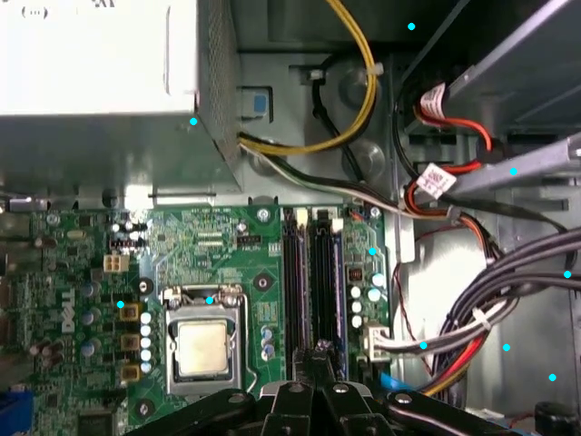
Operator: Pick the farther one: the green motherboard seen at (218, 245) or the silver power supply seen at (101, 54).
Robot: the green motherboard
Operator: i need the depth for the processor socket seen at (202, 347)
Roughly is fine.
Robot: 9 inches
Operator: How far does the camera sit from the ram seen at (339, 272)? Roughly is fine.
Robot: 9 inches
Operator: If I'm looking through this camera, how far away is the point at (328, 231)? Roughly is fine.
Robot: 9 inches
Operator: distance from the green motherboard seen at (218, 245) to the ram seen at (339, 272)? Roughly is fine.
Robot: 3 inches
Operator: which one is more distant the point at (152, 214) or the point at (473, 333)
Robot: the point at (152, 214)
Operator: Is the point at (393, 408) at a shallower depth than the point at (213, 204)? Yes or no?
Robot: yes
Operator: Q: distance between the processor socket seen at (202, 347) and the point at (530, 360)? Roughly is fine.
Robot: 9 inches
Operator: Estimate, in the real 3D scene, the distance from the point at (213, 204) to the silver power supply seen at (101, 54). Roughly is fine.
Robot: 6 inches
